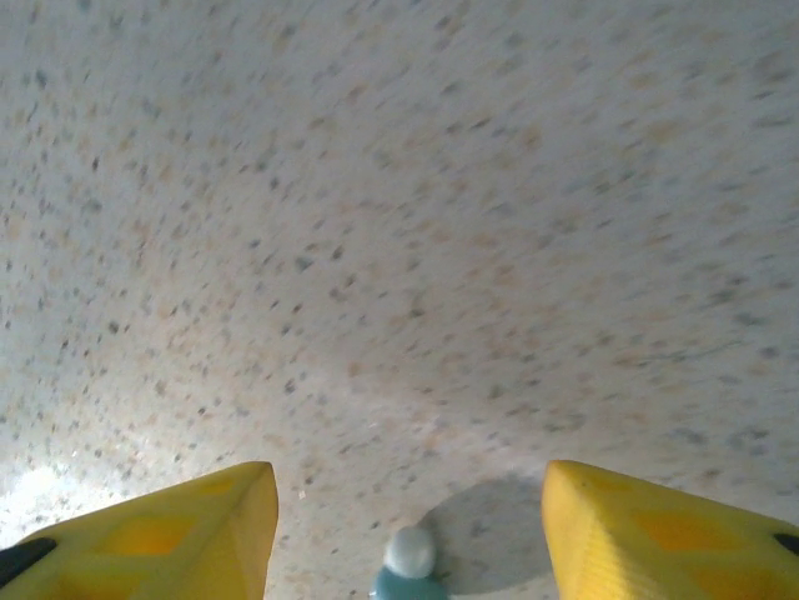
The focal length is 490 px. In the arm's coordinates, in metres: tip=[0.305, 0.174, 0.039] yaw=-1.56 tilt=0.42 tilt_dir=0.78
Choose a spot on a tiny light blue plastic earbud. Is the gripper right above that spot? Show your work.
Tiny light blue plastic earbud: pixel (406, 574)
Going straight down, the gripper lands at: (443, 427)
Gap right in the picture: about -0.007 m
Gap up in the picture: about -0.037 m
Picture right, in the arm's axes = (cos(yaw), sin(yaw)) = (cos(-1.56), sin(-1.56)) = (0.011, -1.000)
Picture up, in the arm's axes = (-sin(yaw), cos(yaw)) = (1.000, 0.011)
Move = gap right * picture right + gap up * picture up = -0.007 * (0.011, -1.000) + (-0.037) * (1.000, 0.011) = (-0.037, 0.007) m
Target = tip + move = (0.305, 0.174) + (-0.037, 0.007) = (0.268, 0.181) m
Distance to move = sqrt((-0.037)^2 + 0.007^2) = 0.038 m
Lined up (within 0.02 m)? 0.038 >= 0.02, so no
